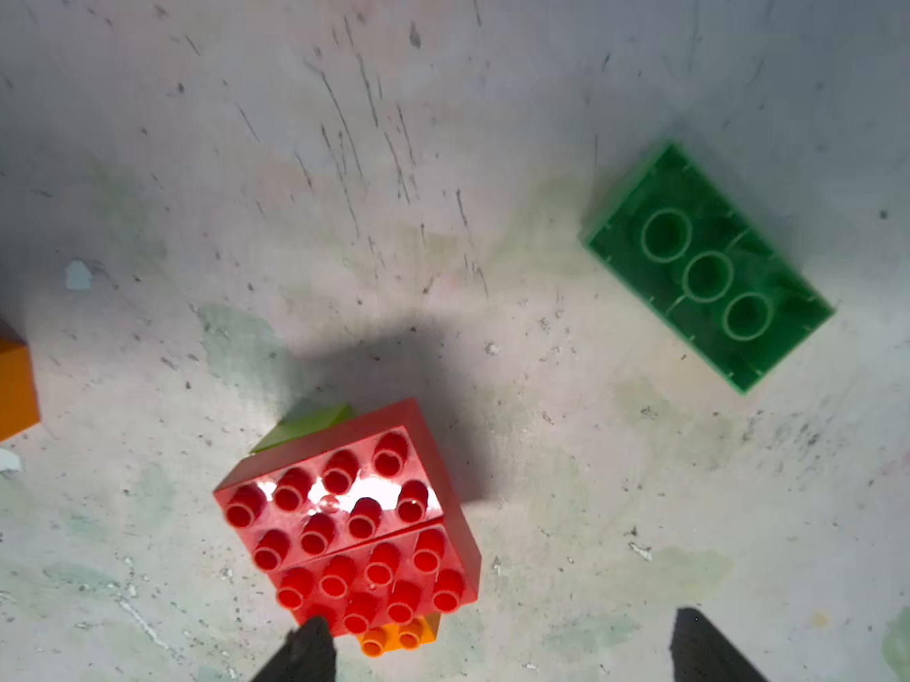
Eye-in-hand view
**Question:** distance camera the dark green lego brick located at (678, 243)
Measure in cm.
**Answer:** Estimated at 12.7 cm.

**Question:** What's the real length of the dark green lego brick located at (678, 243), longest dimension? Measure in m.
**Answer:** Around 0.065 m long.

